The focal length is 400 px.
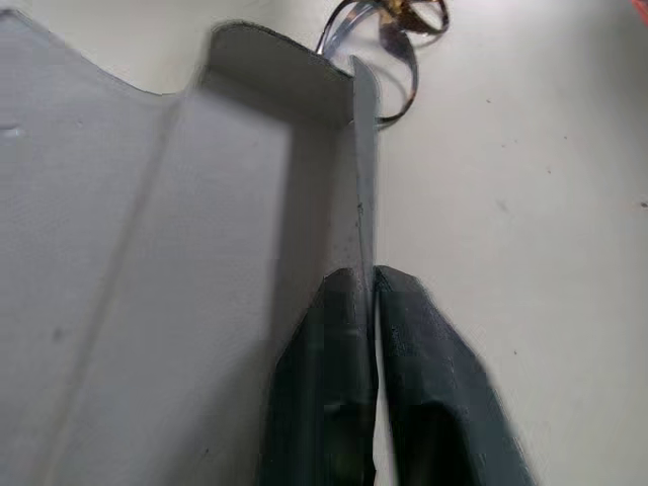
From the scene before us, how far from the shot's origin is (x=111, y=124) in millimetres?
130

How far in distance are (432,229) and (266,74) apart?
3.11 inches

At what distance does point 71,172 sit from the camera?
0.116m

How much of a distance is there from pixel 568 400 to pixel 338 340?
0.084 m

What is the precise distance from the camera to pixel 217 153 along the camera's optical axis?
0.132 metres

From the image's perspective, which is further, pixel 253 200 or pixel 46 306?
pixel 253 200

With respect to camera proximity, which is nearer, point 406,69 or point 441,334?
point 441,334

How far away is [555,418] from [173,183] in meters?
0.128

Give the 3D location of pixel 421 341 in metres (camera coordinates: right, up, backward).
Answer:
(0.016, -0.016, -0.066)

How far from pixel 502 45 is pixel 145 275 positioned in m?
0.190

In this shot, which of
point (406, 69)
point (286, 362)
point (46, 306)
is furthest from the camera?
point (406, 69)

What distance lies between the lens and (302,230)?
0.123 m

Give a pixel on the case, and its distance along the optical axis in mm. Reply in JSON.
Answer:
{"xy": [153, 262], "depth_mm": 107}

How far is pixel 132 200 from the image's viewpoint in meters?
0.116

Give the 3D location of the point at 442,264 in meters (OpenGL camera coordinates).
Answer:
(0.037, -0.006, -0.126)

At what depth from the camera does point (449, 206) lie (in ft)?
0.454

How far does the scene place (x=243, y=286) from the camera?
109mm

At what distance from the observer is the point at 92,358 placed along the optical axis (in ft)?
0.297
